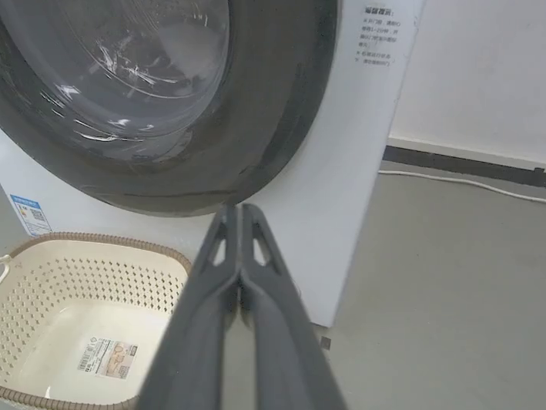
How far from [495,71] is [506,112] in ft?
0.33

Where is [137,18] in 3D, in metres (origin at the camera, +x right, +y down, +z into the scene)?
(-0.151, -0.208, 0.400)

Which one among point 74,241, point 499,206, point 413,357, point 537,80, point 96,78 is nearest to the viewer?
point 96,78

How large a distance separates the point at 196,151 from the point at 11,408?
0.48 metres

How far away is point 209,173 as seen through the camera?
1.317 feet

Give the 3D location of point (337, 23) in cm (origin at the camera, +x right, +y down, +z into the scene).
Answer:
(4.8, -13.7, 28.6)

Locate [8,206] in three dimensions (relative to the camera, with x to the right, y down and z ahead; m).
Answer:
(-0.621, 0.005, 0.816)

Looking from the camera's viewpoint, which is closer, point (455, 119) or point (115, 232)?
point (115, 232)

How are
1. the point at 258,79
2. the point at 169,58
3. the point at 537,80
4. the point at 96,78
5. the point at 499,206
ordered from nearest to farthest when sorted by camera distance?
the point at 258,79 < the point at 169,58 < the point at 96,78 < the point at 537,80 < the point at 499,206

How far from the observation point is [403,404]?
1.859 ft

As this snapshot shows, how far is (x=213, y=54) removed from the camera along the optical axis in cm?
39.7

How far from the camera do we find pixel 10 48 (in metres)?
0.42

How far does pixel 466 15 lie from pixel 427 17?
0.07 meters

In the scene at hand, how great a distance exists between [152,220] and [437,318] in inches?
19.85

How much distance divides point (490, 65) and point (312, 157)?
606 millimetres

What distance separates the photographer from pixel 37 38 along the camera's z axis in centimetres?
43.5

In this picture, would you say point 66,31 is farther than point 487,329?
No

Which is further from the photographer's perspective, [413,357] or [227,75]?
[413,357]

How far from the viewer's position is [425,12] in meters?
0.77

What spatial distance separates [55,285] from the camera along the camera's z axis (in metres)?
0.60

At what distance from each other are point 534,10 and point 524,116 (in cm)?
21.7

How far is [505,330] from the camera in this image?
0.66 metres

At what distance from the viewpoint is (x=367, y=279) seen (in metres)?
0.73
